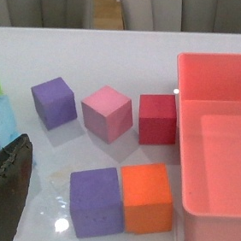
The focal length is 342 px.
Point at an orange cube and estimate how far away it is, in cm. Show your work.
Position in the image: (146, 195)
Edges: (145, 165), (150, 232)
Size in the image = sqrt((150 - 145)^2 + (232 - 165)^2) = 67 px
Real size: about 8.4 cm
Depth = focal length * real size / size in the image = 342 * 8.4 / 67 = 42.9 cm
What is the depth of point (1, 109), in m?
0.47
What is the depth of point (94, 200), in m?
0.41
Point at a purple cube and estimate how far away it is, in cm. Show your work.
Position in the image: (95, 200)
Edges: (92, 170), (100, 235)
Size in the image = sqrt((100 - 92)^2 + (235 - 170)^2) = 65 px
Real size: about 8.2 cm
Depth = focal length * real size / size in the image = 342 * 8.2 / 65 = 43.1 cm
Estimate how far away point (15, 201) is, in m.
0.09
